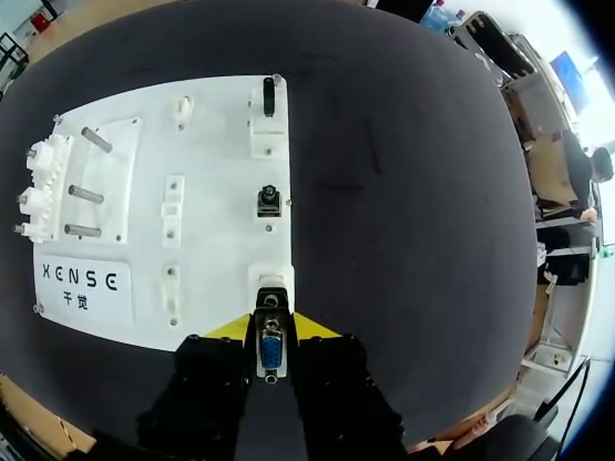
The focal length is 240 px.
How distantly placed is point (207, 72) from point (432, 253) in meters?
0.299

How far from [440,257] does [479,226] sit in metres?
0.085

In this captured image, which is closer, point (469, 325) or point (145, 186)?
point (145, 186)

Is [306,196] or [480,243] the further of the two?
[480,243]

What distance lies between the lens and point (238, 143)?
0.590ft

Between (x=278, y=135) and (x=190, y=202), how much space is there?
87 mm

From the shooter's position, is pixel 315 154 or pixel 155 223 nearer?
pixel 155 223

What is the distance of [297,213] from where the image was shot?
19.3cm

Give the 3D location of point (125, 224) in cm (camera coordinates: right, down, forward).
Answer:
(-15.0, -0.5, 15.2)

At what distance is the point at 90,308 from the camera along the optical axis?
0.447ft

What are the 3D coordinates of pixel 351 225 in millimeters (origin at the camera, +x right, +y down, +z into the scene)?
(38, -4, 202)

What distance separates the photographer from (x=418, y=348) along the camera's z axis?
0.680 feet

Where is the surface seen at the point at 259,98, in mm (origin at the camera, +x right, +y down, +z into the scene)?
(-36, -108, 166)

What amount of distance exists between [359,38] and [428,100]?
0.123 metres

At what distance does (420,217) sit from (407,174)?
0.045 metres

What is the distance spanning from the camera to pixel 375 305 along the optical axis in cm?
20.0

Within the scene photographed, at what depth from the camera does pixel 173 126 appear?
0.556ft

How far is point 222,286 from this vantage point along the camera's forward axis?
168mm

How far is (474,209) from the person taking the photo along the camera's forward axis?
0.779 ft

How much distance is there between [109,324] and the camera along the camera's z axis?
0.141 metres

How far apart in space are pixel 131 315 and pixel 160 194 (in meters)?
0.108
